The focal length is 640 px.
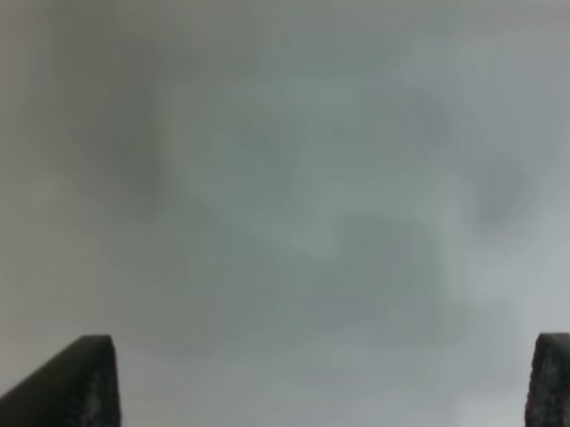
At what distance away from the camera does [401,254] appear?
0.548 ft

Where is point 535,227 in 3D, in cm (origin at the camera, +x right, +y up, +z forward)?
(6.5, -0.4, 16.6)

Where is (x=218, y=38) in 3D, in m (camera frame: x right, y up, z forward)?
(-0.017, 0.045, 0.169)

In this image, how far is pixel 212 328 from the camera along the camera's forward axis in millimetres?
168

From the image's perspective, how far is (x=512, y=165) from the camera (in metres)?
0.166

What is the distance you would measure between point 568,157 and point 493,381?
61 millimetres

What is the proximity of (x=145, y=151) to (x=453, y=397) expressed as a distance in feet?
0.336

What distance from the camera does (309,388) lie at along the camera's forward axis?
0.168 m

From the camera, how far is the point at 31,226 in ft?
0.557

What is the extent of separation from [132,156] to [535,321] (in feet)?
0.371

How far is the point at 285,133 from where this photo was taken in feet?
0.551

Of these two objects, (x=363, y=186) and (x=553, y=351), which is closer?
(x=553, y=351)

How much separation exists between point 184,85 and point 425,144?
0.212 ft

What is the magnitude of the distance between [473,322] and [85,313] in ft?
0.330

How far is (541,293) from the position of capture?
166 millimetres

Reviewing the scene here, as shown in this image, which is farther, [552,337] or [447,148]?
[447,148]

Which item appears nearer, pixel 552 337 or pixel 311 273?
pixel 552 337

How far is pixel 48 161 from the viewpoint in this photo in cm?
17.0

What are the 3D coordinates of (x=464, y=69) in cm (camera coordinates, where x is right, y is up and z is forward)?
(4.7, 3.7, 16.7)

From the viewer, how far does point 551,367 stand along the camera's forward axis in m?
0.107

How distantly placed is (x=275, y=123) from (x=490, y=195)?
59 mm
